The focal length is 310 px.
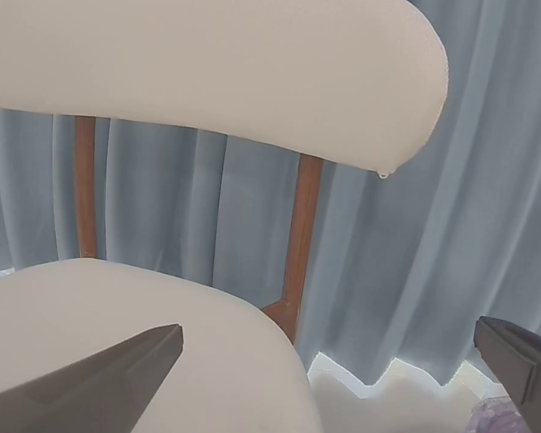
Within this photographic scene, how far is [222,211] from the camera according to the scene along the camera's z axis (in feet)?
1.785

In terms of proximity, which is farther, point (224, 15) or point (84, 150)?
point (84, 150)

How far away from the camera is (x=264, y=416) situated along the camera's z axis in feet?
0.793

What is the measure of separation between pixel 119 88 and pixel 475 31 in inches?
20.79

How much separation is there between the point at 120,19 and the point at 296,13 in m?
0.170

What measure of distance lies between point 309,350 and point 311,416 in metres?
0.465

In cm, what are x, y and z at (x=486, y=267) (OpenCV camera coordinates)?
(44.8, 12.1, 57.0)

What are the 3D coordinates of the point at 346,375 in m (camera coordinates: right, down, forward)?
(0.182, 0.416, 0.768)

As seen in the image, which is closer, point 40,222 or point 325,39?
point 325,39

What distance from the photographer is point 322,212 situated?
1.692 ft

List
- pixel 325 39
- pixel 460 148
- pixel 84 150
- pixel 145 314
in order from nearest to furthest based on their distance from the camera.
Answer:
1. pixel 325 39
2. pixel 145 314
3. pixel 84 150
4. pixel 460 148

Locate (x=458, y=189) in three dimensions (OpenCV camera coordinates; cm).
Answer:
(38.5, -4.8, 57.5)

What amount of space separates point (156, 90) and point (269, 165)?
0.255 m

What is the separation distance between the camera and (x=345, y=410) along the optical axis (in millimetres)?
679

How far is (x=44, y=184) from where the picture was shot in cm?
65.9

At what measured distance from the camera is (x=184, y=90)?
0.291 m

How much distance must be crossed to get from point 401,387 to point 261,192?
63.2cm

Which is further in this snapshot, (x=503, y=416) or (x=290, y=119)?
(x=503, y=416)

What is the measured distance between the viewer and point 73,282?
334 mm

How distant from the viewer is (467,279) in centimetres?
60.7

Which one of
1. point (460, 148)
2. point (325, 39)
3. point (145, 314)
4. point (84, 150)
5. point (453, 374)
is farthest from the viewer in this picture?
point (453, 374)

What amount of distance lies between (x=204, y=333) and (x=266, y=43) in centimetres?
28.0

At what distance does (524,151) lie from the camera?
1.547 ft
